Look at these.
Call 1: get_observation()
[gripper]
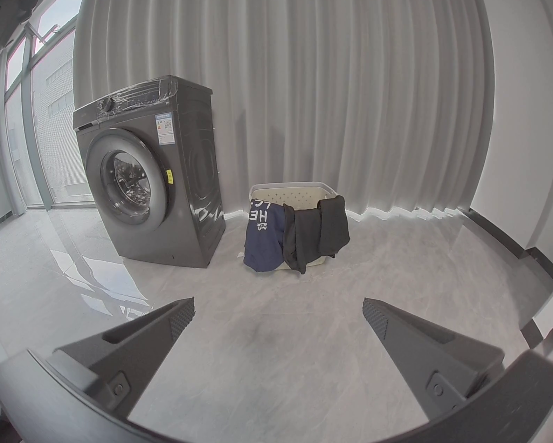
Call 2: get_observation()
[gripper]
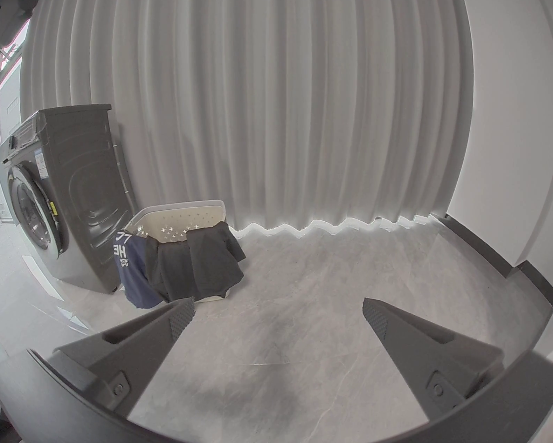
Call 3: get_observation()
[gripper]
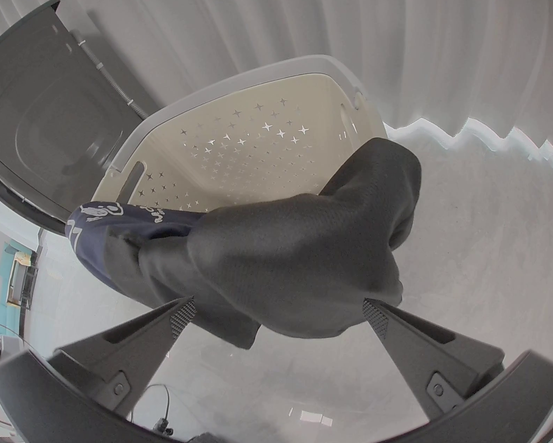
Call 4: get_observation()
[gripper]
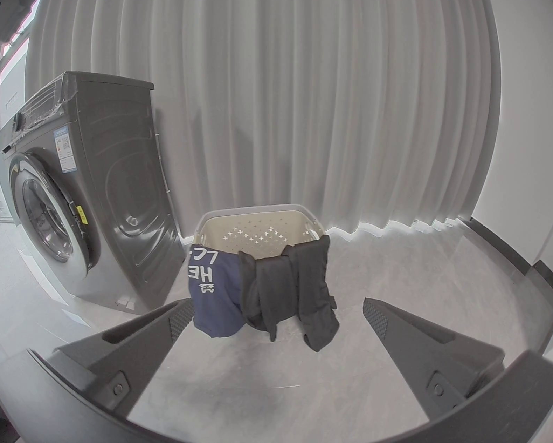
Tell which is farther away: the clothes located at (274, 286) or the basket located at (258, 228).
The basket.

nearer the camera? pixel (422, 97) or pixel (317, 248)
Pixel (317, 248).

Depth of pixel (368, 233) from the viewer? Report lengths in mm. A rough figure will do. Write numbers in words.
One thousand one hundred thirty-one millimetres.

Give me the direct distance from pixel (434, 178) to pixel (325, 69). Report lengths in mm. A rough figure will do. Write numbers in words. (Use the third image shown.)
Four hundred fifty-two millimetres.

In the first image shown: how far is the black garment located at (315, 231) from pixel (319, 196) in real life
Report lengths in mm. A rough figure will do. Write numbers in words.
Two hundred eighty-four millimetres.

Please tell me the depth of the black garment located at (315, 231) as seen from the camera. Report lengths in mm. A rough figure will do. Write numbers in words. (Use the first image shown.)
Seven hundred twenty-four millimetres.

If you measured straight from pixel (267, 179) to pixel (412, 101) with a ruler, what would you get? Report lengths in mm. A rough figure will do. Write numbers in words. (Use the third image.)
Four hundred ninety-four millimetres.

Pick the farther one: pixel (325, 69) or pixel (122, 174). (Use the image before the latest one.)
Pixel (122, 174).

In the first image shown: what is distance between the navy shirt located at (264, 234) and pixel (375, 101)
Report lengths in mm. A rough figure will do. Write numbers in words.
One thousand forty-four millimetres.

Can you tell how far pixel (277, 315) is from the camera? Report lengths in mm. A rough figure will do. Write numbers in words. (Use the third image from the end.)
Six hundred seventy-one millimetres.

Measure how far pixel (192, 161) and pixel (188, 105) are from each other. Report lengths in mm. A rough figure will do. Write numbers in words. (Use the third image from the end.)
Three hundred six millimetres.

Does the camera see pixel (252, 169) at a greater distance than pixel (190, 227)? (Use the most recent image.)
No.

